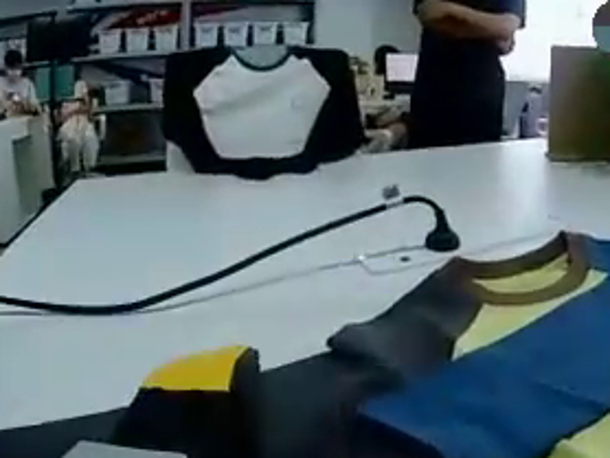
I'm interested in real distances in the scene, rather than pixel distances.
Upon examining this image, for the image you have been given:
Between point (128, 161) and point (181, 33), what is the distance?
1443 mm

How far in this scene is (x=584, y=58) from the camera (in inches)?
30.18

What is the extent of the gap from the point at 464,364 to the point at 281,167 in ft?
2.216

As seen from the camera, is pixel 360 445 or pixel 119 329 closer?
pixel 360 445

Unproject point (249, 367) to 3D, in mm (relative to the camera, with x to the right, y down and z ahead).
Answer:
(-17, 36, 118)

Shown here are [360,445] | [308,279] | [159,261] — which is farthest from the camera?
[159,261]

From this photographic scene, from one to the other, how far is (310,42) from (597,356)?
16.249 ft

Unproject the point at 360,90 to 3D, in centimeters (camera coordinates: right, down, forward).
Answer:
(35.0, -90.4, 294.0)

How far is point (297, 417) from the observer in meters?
0.248

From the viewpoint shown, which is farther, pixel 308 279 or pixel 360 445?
pixel 308 279

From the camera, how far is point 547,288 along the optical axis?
13.52 inches

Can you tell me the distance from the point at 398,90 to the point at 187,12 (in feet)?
8.636

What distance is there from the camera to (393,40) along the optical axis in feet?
15.822

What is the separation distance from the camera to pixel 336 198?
0.702 metres

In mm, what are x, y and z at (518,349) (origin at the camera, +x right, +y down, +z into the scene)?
(130, 82, 268)

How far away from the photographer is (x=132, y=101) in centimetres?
473.2

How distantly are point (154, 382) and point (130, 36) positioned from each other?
5.160 metres

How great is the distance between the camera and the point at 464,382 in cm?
24.5

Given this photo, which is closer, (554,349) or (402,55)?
(554,349)

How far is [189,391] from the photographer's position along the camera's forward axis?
0.102 metres

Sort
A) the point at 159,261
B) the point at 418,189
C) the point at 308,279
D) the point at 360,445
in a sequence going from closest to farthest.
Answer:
the point at 360,445, the point at 308,279, the point at 159,261, the point at 418,189

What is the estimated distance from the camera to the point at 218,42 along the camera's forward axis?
4.570 meters

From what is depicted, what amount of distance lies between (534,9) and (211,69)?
333.3 centimetres
